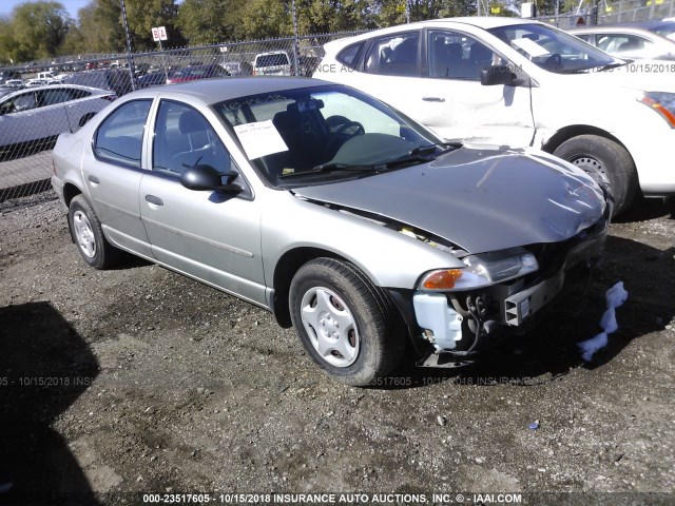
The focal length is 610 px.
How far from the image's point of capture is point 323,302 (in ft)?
10.9

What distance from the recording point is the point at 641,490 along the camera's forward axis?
98.7 inches

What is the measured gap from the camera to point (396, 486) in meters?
2.69

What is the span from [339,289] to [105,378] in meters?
1.70

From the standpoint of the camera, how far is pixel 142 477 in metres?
2.92

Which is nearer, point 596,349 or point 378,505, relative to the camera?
point 378,505

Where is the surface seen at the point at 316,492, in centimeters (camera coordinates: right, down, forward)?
(-9, 106, 270)

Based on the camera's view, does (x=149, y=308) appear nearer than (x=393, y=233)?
No

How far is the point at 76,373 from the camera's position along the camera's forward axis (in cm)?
392

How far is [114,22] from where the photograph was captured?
63.8 metres

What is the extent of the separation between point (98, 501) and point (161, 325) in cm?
182

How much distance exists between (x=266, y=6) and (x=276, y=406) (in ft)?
133

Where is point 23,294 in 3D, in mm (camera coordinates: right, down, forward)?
(-2754, 366, 5371)

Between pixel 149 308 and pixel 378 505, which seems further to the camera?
pixel 149 308

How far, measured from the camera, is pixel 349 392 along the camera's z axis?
341 cm

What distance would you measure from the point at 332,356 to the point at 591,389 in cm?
138

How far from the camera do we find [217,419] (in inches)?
130

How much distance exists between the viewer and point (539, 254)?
3.12m

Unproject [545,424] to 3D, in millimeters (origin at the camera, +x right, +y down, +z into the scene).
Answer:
(1012, 833, 2973)

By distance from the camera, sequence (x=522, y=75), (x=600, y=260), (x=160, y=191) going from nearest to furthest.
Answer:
(x=600, y=260) → (x=160, y=191) → (x=522, y=75)

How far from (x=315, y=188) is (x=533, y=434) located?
1.74 m

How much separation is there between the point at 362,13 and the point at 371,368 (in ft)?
116

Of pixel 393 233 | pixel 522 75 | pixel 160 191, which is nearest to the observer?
pixel 393 233
